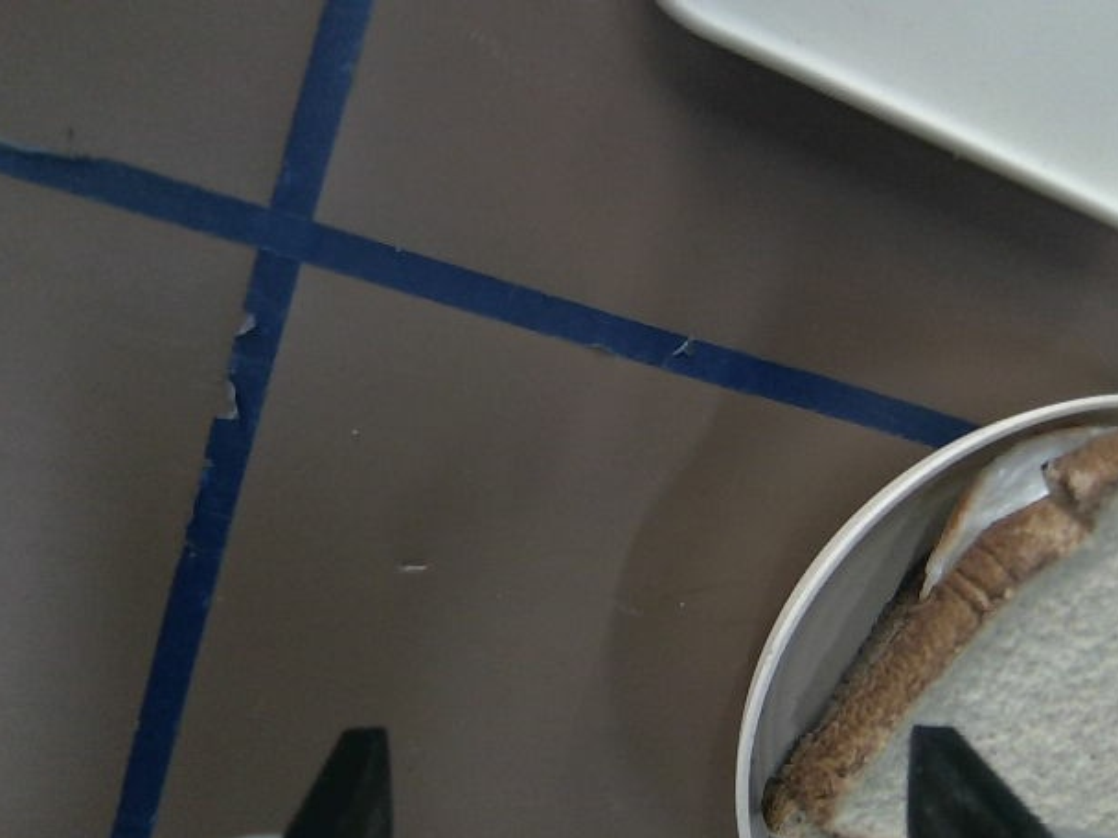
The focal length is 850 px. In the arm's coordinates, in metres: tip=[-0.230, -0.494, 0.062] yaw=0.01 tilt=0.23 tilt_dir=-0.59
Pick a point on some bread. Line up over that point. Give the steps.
Bread: pixel (1030, 647)
Going straight down, the gripper lands at: (569, 592)
Offset right in the image ≈ 0.107 m
Offset up in the image ≈ -0.007 m
Image right, in the arm's axes = (cos(yaw), sin(yaw)) = (cos(0.01), sin(0.01)) = (1.000, 0.010)
Image up, in the arm's axes = (-sin(yaw), cos(yaw)) = (-0.010, 1.000)
Move = offset right * image right + offset up * image up = 0.107 * (1.000, 0.010) + (-0.007) * (-0.010, 1.000) = (0.107, -0.006) m
New position = tip + move = (-0.230, -0.494) + (0.107, -0.006) = (-0.123, -0.500) m
Length of the move = sqrt(0.107^2 + (-0.006)^2) = 0.107 m
Lined up before moving (within 0.02 m)? 0.107 >= 0.02, so no
